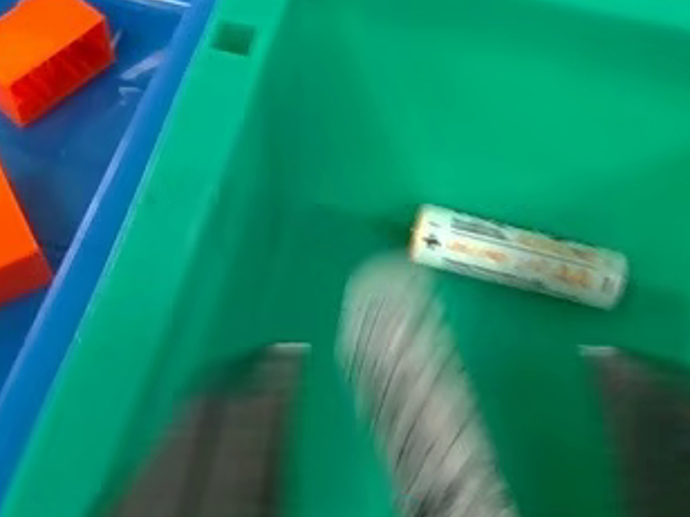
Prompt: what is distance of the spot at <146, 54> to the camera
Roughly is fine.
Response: 0.23 m

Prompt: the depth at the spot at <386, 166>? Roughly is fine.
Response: 0.20 m

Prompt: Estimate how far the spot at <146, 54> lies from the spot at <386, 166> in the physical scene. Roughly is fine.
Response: 0.08 m

